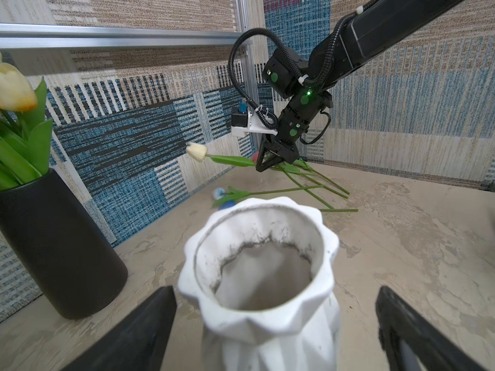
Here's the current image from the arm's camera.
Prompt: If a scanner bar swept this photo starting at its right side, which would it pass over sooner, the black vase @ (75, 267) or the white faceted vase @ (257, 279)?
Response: The white faceted vase.

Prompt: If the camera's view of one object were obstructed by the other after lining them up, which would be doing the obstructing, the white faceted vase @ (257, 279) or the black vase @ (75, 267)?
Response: The white faceted vase.

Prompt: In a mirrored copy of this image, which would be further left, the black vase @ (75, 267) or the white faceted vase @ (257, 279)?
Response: The white faceted vase.

